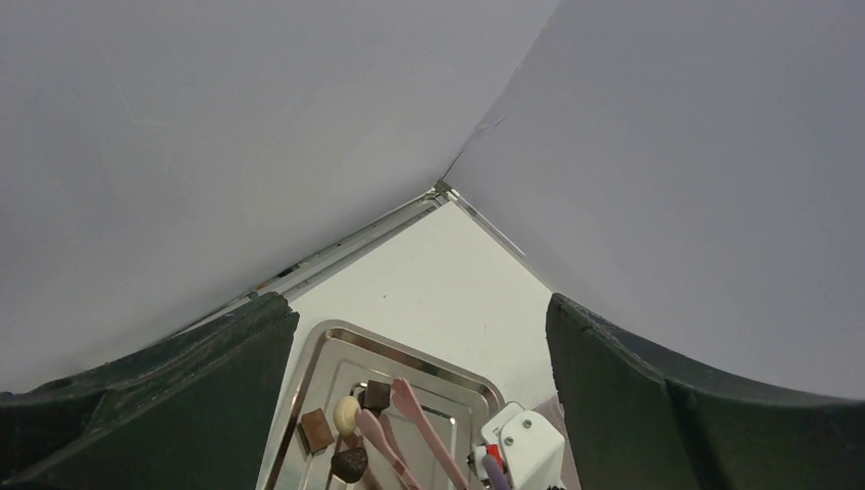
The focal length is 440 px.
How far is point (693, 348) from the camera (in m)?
0.726
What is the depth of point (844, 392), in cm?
63.1
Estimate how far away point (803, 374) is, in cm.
65.0
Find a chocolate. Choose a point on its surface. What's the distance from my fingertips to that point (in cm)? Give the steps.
Where the fingertips would meet: at (414, 300), depth ≈ 14.9 cm
Chocolate: at (313, 423), depth ≈ 42.0 cm
Forward = object depth - fingertip depth = 42.0 - 14.9 = 27.1 cm
Right of the fingertips ≈ -10.6 cm
Down from the fingertips ≈ 14.8 cm
Distance = sqrt(forward^2 + right^2 + down^2) = sqrt(27.1^2 + (-10.6)^2 + 14.8^2) = 32.6 cm
